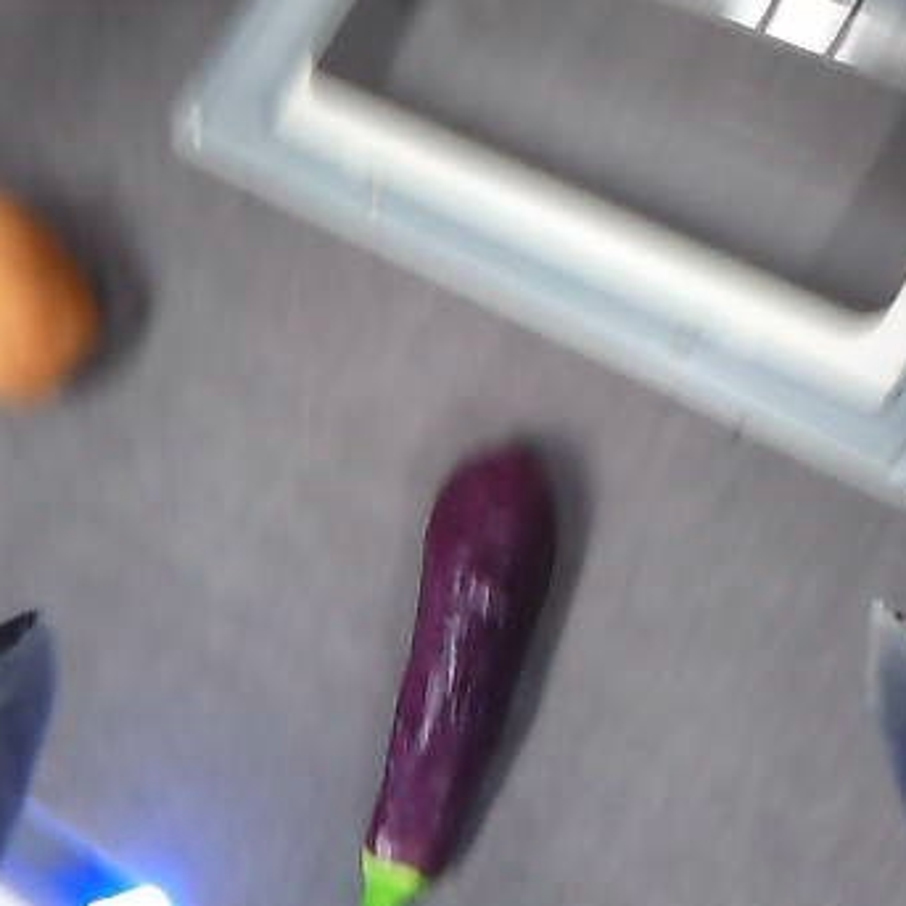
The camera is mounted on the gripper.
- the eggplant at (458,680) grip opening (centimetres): 3.7
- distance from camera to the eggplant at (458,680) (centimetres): 39.3
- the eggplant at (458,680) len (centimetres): 15.3
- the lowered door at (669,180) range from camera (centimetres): 44.3
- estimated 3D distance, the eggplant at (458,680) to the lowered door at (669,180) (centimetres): 19.8
